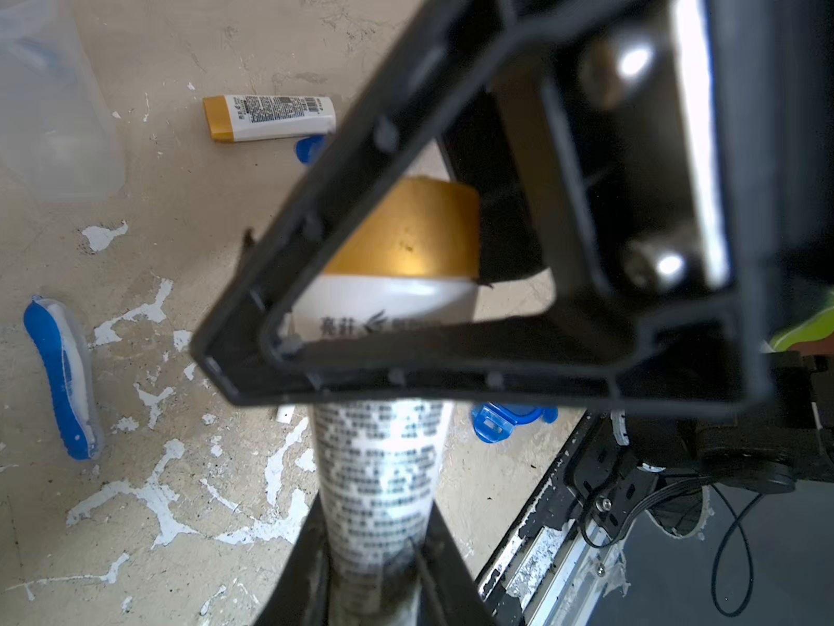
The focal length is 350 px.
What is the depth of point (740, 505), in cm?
38.2
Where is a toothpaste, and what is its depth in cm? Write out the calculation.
Pixel: (244, 118)
Endpoints: (207, 120), (333, 109)
Span in pixels = sqrt((333 - 207)^2 + (120 - 109)^2) = 126 px
True span ≈ 11.7 cm
Distance from the camera = focal length * true span / span in pixels = 350 * 11.7 / 126 = 32.5 cm
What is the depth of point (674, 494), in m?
0.358
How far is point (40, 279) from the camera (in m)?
0.249
